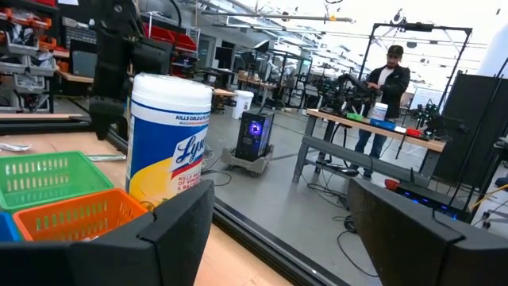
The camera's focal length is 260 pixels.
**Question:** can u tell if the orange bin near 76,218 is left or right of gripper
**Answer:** Left, I think.

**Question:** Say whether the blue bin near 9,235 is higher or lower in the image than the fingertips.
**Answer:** In the image, the blue bin near 9,235 appears lower than the fingertips.

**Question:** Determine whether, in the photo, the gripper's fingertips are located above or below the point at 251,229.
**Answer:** In the photo, the gripper's fingertips are above the point at 251,229.

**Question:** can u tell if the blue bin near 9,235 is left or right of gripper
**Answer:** Left, I think.

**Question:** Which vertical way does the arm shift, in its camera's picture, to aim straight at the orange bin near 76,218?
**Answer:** Head down to aim at the orange bin near 76,218.

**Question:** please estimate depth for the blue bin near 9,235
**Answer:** Maybe 25.4 cm.

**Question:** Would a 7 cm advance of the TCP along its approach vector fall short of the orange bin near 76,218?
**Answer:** yes

